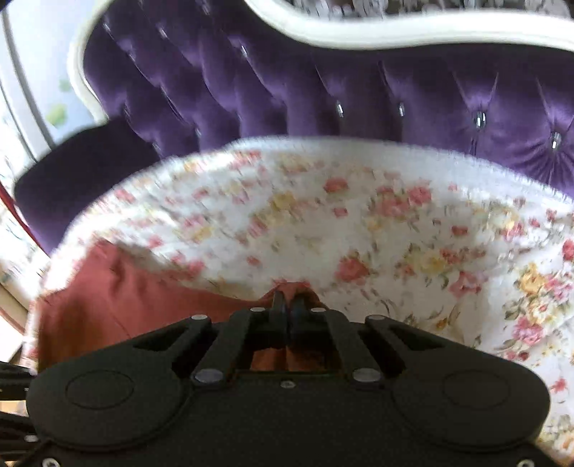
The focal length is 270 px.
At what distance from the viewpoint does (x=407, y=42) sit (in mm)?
234

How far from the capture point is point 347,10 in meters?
0.294

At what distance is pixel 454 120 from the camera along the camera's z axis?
0.235 meters

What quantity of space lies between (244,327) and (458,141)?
0.294 meters

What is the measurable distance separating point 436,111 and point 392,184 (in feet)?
0.367

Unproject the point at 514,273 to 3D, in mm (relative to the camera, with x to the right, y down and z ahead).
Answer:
(159, 27, 138)

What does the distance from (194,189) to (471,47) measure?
403 mm

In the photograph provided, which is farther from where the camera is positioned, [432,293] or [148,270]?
[148,270]

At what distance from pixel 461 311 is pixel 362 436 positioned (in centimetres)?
13.6

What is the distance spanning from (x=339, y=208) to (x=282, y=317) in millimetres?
160

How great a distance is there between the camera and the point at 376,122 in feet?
1.021

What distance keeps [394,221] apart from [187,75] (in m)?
0.453

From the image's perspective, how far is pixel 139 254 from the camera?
279 mm

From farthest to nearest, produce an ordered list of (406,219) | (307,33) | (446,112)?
1. (307,33)
2. (446,112)
3. (406,219)

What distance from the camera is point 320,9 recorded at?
300 millimetres

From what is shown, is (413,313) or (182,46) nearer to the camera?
(413,313)

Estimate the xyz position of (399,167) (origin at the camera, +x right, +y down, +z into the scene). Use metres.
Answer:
(0.116, -0.071, 0.258)

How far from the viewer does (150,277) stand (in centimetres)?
20.2

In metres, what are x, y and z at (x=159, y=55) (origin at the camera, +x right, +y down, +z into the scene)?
(-0.253, -0.351, 0.389)

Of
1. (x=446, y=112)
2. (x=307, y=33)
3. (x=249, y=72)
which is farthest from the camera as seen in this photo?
(x=249, y=72)

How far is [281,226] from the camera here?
0.244m

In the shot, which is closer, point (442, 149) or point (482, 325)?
point (482, 325)

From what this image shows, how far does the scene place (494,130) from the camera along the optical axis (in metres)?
0.204
